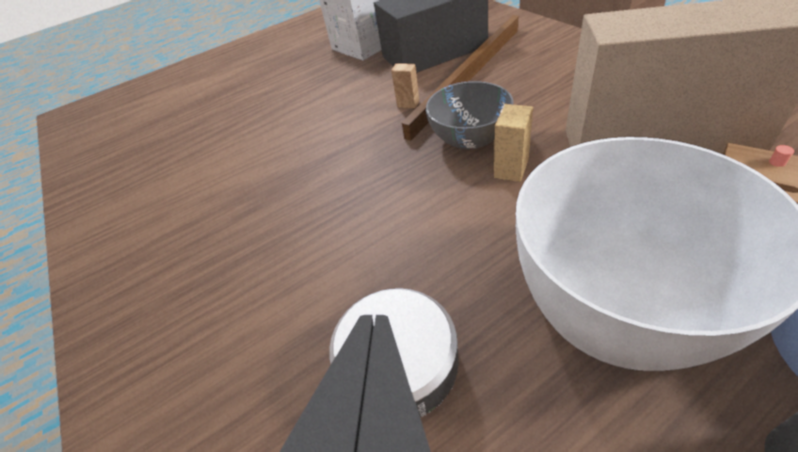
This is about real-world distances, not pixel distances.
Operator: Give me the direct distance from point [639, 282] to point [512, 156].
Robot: 0.152 metres
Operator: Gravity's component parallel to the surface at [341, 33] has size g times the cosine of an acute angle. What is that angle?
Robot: 0 degrees
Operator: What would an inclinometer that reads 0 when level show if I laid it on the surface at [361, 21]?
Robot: 90 degrees
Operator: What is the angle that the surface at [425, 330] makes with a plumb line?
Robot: 90 degrees
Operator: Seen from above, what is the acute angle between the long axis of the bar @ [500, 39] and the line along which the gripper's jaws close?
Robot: 57 degrees
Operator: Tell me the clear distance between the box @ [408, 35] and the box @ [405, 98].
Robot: 0.060 metres
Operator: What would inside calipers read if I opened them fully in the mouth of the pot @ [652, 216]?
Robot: 0.158 metres
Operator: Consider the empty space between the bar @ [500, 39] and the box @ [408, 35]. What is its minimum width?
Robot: 0.010 metres
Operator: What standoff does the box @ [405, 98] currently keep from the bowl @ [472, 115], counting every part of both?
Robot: 0.049 metres
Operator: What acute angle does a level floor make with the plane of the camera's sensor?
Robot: 44 degrees
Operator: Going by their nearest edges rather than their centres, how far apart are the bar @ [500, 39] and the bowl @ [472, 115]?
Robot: 0.017 metres
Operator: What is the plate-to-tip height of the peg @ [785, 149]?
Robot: 0.013 metres
